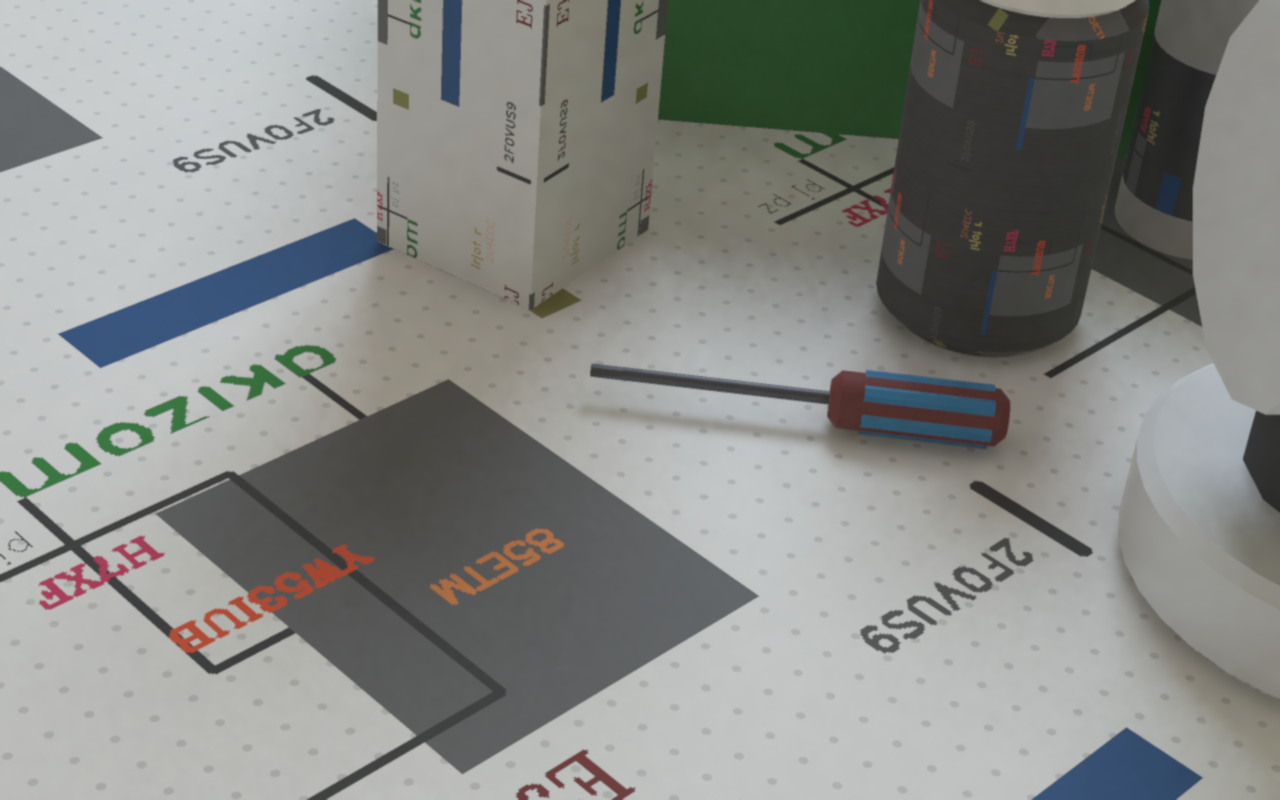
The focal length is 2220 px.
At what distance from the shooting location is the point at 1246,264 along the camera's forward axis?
0.573 meters

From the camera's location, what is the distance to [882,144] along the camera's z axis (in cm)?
83.1

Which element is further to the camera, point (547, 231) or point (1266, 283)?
point (547, 231)

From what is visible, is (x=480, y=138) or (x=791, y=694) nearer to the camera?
(x=791, y=694)

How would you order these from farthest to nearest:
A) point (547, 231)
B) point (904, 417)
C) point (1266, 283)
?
point (547, 231) → point (904, 417) → point (1266, 283)

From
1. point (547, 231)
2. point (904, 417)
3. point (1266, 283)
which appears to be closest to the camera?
point (1266, 283)

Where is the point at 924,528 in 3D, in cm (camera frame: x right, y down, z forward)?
(8.2, 3.7, 64.2)

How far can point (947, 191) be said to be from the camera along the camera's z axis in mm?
684

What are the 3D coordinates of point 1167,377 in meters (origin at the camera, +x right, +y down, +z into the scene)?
(0.170, -0.007, 0.716)

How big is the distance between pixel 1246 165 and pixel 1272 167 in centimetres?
1.8

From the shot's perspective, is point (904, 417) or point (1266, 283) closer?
point (1266, 283)

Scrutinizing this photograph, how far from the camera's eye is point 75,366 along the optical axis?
0.677 meters

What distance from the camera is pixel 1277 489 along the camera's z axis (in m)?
0.600

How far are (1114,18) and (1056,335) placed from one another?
0.111 m

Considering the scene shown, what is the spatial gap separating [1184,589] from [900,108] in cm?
28.5

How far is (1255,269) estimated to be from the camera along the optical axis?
1.861ft

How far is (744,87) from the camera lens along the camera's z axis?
0.826m

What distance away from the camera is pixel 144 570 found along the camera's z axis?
1.975ft

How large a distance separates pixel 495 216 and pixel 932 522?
0.572 feet

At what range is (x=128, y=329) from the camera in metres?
0.696

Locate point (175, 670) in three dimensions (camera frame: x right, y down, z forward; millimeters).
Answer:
(-120, 70, 571)

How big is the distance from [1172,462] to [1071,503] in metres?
0.046

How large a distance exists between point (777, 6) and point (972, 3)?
16.1 cm
